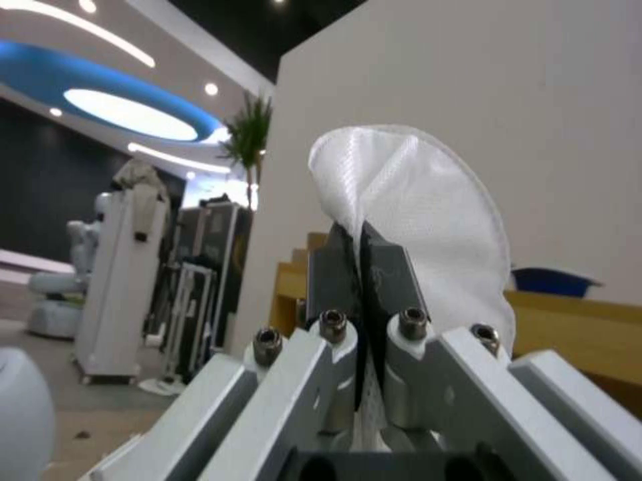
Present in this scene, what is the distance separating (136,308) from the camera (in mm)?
2222

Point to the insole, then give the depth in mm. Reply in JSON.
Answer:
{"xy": [414, 214], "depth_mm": 149}

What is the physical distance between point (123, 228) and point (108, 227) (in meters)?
0.239

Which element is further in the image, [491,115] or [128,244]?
[128,244]

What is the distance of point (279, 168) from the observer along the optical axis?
2209 mm

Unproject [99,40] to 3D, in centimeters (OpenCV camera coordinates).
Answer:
(-259.0, -174.5, 375.4)

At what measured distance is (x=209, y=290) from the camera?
2.651 meters

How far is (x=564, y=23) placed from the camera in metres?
1.124

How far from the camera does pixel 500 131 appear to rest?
121.0 centimetres

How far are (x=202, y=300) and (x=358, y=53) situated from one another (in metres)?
1.798

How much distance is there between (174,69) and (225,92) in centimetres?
64.1

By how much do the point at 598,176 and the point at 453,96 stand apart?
0.571 metres

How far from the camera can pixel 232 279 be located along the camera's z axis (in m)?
2.987

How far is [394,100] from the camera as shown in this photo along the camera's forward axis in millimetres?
1588

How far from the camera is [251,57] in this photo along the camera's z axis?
430.4 cm

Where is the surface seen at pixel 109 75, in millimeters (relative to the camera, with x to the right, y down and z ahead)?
(-2696, -1571, 4092)

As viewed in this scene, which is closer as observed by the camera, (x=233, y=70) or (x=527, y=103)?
(x=527, y=103)

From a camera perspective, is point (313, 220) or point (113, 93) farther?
point (113, 93)
